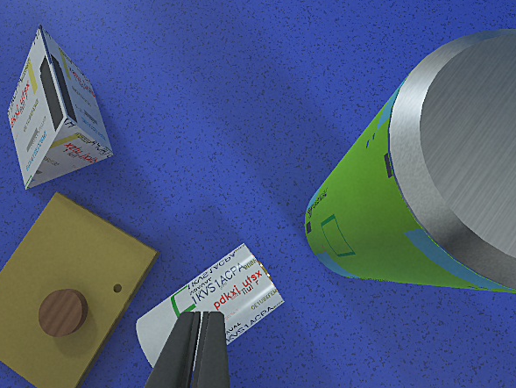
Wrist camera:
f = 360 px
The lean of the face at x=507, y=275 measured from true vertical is 45 deg.
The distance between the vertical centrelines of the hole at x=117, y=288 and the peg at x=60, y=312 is 1.1 inches.
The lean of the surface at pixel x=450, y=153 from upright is 90 deg.
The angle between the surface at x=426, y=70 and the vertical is 45 deg.
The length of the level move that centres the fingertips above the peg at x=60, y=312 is 2.9 inches.
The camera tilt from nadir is 12 deg.
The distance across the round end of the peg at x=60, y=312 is 0.8 inches.
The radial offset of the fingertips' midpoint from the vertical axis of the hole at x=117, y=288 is 2.0 inches.
